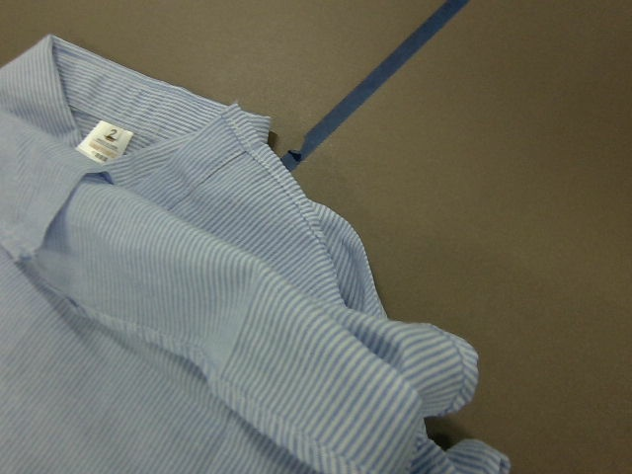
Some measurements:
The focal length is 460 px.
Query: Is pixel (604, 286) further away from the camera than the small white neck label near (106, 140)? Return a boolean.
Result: False
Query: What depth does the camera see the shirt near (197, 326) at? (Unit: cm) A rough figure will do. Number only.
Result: 19
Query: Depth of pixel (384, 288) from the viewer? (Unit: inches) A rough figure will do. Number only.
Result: 8
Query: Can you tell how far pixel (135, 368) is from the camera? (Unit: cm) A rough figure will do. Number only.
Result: 21
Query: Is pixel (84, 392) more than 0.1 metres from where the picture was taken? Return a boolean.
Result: True
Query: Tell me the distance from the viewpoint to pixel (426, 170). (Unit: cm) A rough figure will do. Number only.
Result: 23
